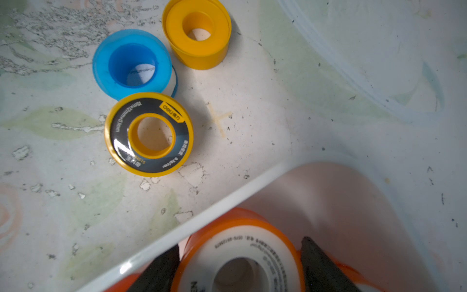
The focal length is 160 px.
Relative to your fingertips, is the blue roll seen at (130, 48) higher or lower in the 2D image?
Higher
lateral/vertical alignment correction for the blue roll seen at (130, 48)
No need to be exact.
Left by 8 centimetres, up by 10 centimetres
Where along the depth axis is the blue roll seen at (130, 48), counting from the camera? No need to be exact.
13 centimetres
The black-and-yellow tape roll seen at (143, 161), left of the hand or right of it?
Left
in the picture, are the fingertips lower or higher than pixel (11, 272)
Higher
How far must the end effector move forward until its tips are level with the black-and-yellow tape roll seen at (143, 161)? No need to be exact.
3 centimetres
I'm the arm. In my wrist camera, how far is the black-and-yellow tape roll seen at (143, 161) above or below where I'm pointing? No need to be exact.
Up by 3 centimetres
